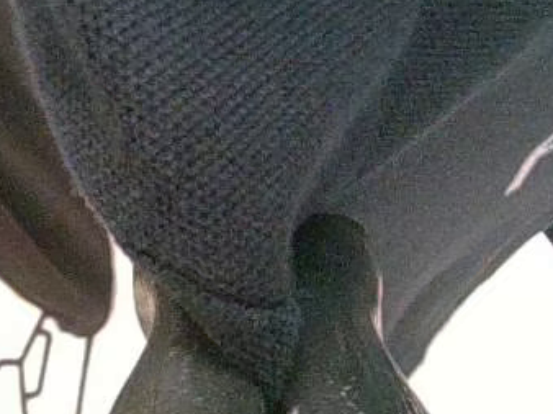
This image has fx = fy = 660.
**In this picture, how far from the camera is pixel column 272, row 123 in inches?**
2.4

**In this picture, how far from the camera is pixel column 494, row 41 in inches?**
3.3

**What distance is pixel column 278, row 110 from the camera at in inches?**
2.4

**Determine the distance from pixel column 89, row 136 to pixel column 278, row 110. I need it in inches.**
0.7

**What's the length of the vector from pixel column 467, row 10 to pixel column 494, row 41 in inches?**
0.2

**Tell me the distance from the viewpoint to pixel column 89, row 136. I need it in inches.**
2.4

